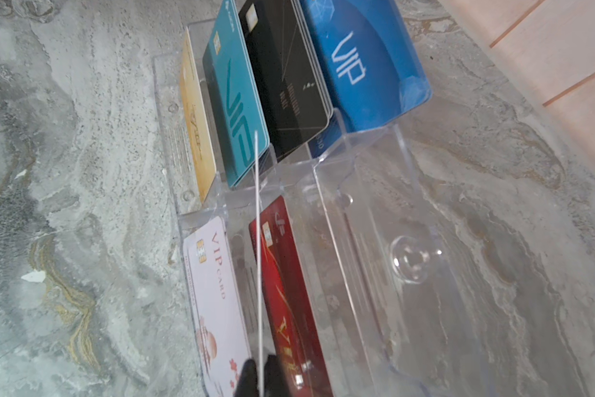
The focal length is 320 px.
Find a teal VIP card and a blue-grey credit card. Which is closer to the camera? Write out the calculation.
Teal VIP card: at (228, 67), depth: about 17.9 cm
Blue-grey credit card: at (378, 83), depth: about 13.2 cm
Comparison: 13.2 < 17.9
Answer: blue-grey credit card
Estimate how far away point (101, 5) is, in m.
0.248
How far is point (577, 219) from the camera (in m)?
0.242
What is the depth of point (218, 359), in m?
0.163
